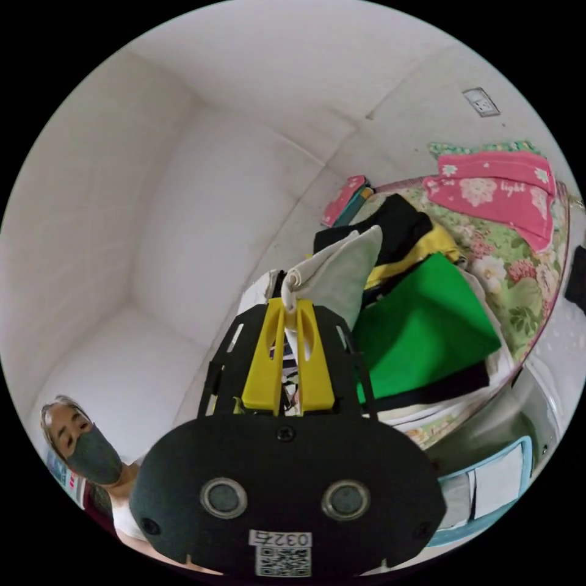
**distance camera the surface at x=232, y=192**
Approximately 146 cm

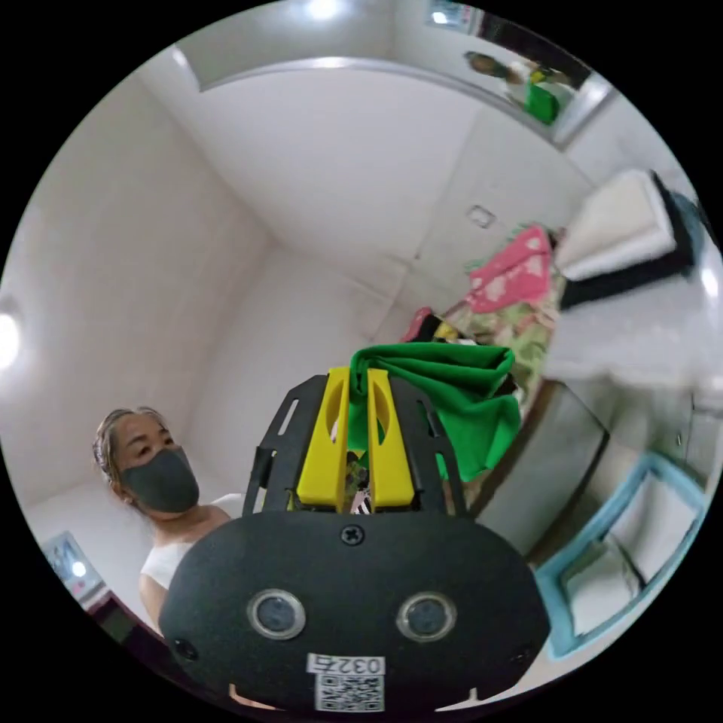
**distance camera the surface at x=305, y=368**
Approximately 213 cm

